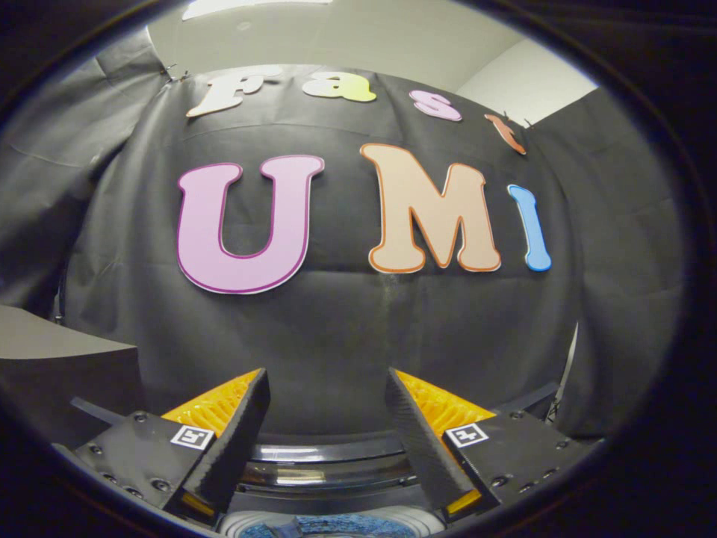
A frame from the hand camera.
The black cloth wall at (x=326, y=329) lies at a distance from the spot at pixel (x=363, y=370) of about 11 cm.
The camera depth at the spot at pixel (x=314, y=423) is 35 cm.
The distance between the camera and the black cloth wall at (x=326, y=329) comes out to 38 cm.
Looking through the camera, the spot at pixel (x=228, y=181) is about 38 cm away.
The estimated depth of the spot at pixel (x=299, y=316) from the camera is 38 cm.
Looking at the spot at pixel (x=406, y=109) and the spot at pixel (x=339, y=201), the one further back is the spot at pixel (x=406, y=109).
